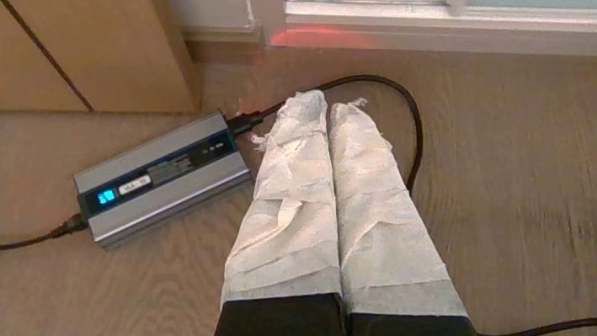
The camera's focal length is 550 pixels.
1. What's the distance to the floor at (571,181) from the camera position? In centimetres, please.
It's roughly 78.4 centimetres from the lens.
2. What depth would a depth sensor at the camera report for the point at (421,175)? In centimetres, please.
I'd say 79.0 centimetres.
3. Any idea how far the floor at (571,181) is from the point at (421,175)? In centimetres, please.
Somewhere around 20.6 centimetres.
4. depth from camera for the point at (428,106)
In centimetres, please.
Estimated at 82.9 centimetres.
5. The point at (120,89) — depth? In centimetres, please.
Depth: 74.6 centimetres.
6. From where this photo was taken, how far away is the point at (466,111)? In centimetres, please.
I'd say 82.6 centimetres.
